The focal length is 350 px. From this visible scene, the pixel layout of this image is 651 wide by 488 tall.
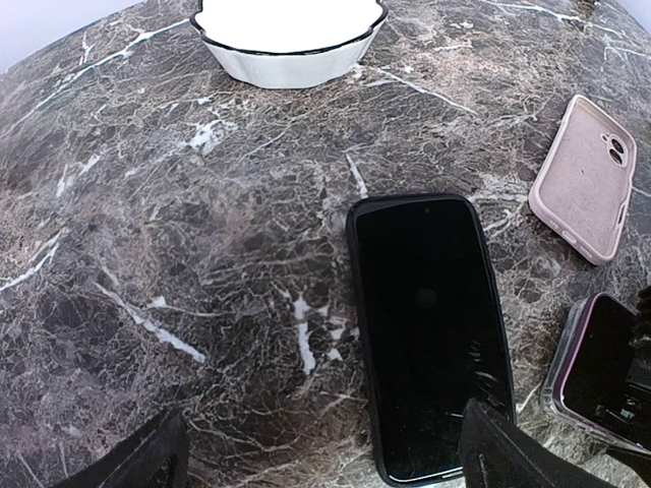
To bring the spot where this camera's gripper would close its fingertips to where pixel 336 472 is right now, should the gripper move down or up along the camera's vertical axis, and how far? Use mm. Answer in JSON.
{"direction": "down", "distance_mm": 58}

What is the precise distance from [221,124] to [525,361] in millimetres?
240

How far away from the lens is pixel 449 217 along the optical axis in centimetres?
18.2

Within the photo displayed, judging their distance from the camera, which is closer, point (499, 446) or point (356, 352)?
point (499, 446)

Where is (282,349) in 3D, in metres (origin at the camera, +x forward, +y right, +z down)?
(0.170, -0.018, 0.052)

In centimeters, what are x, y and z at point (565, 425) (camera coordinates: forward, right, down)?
(15.0, 14.5, 10.5)

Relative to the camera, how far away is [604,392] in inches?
5.43

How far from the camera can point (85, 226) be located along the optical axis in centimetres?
19.5

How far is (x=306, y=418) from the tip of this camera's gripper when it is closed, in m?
0.07

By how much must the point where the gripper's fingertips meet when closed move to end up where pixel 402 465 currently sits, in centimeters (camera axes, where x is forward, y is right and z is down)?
(4.8, 3.8, 5.0)

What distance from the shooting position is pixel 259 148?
213 millimetres

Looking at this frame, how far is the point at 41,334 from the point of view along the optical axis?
0.17m

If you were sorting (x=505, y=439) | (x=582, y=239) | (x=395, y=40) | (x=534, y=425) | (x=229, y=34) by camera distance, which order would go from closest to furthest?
(x=505, y=439) → (x=534, y=425) → (x=582, y=239) → (x=229, y=34) → (x=395, y=40)

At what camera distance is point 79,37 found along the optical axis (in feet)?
0.91

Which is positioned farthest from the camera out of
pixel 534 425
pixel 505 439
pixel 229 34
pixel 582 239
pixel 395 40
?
pixel 395 40

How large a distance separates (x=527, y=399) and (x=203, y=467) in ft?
0.58

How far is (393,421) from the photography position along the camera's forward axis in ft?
0.48

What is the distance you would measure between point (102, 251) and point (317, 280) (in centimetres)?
13.5

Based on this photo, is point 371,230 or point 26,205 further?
point 26,205

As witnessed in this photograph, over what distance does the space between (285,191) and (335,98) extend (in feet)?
0.27

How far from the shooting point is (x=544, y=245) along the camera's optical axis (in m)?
0.19

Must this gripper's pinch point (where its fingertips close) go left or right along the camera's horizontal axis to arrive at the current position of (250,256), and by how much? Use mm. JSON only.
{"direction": "left", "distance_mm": 39}

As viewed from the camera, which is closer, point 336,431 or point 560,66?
point 336,431

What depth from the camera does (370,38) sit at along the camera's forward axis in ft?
0.68

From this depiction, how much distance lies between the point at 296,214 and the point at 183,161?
0.08m

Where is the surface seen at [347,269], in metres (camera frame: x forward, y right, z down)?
(0.185, 0.016, 0.013)

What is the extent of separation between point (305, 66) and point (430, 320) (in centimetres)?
16.7
